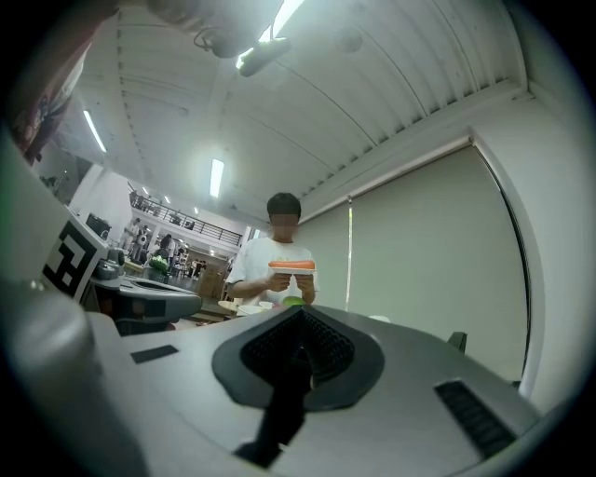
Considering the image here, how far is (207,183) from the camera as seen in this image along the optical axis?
2.644 metres

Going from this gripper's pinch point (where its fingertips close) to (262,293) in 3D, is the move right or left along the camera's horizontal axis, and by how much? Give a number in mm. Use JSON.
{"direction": "left", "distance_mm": 166}

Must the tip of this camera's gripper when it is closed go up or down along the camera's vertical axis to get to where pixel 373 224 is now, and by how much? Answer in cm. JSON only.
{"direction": "up", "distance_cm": 19.4}

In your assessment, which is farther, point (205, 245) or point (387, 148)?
point (205, 245)

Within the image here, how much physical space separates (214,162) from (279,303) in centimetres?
203.4

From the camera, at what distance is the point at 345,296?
159.9 centimetres

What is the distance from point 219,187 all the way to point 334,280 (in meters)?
2.414

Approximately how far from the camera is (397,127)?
1.179 metres

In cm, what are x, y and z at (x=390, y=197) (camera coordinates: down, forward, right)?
(-45.7, 147.8, 106.7)

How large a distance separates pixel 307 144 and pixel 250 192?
5.419 feet

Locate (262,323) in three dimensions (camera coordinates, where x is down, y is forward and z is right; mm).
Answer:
(53, 76, -23)

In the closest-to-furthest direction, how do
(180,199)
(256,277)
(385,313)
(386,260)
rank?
(256,277), (385,313), (386,260), (180,199)

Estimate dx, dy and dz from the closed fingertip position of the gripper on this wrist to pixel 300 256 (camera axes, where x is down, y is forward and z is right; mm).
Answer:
(63, 668, 8)

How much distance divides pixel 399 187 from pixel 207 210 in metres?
4.031

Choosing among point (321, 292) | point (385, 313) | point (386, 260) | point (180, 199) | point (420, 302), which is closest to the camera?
point (420, 302)

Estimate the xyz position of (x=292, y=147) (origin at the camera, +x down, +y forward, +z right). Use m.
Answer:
(-1.197, 1.742, -0.100)

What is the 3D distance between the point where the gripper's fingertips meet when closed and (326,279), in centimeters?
199.1

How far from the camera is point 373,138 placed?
139.9cm

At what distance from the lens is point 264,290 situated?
57.8 centimetres

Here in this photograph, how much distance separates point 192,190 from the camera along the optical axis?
2.889m

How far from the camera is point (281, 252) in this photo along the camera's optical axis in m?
0.734

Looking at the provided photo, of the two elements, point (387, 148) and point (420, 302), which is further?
point (387, 148)

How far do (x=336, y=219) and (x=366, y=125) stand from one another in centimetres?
136.2

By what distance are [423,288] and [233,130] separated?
2.749m

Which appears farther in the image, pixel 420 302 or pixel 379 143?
pixel 379 143

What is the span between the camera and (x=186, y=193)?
9.867 ft

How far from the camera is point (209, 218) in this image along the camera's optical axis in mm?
4023
